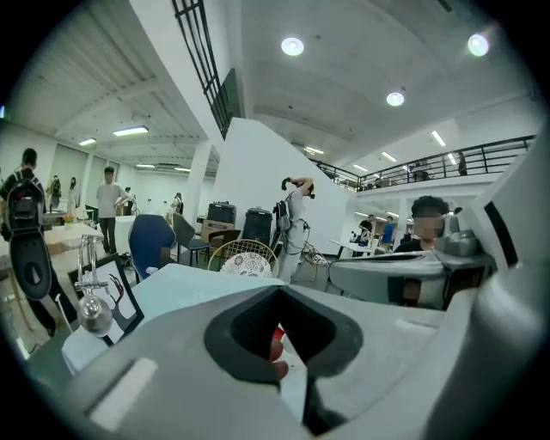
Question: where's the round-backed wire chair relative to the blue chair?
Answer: The wire chair is to the right of the blue chair.

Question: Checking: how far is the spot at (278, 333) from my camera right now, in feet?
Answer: 1.0

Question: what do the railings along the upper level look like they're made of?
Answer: dark painted metal

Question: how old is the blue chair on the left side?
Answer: Can't tell the chair's age from the photo.

